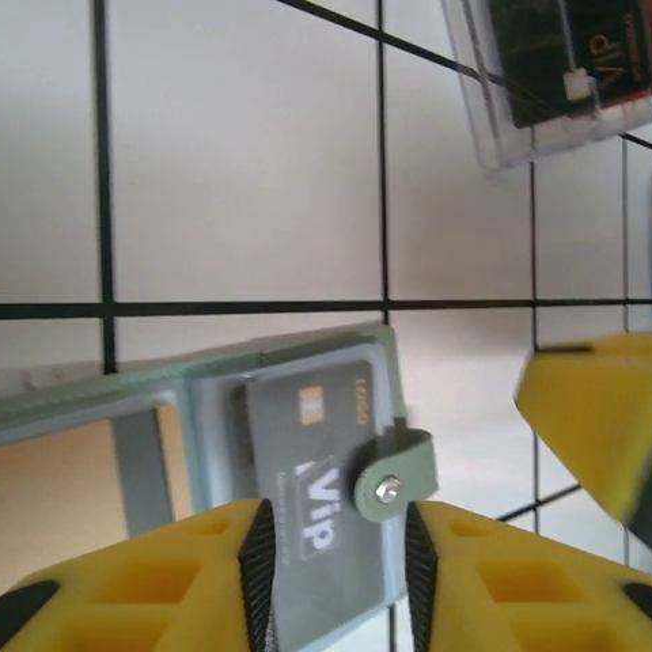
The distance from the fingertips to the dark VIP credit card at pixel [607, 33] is 21.6 centimeters.
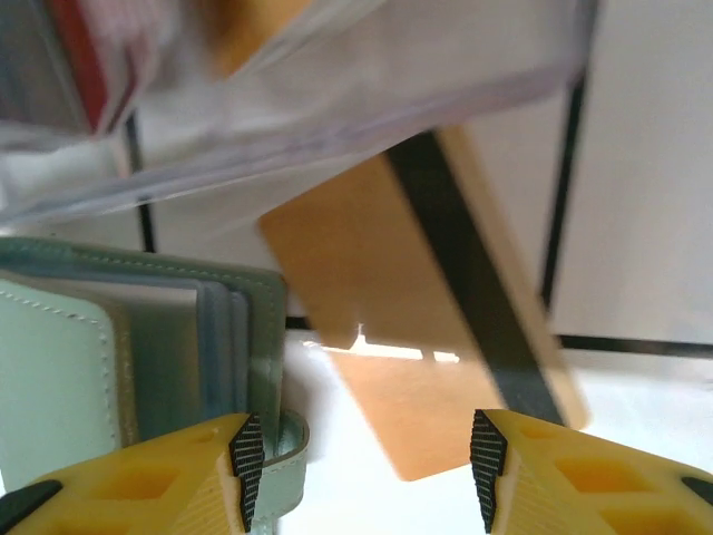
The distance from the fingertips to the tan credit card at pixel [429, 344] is 3.0 centimeters.
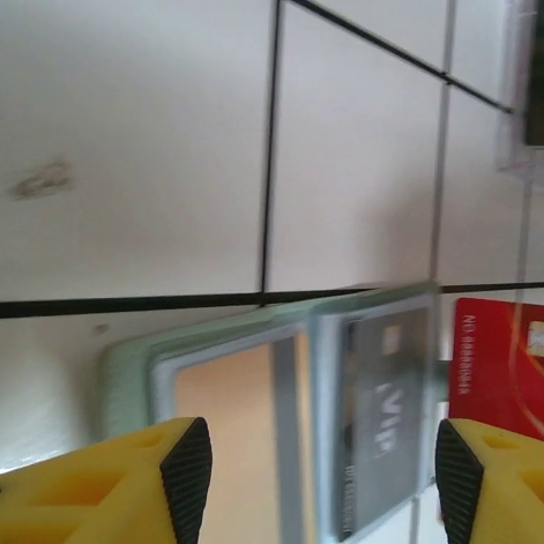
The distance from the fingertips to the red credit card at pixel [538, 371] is 8.1 centimeters.
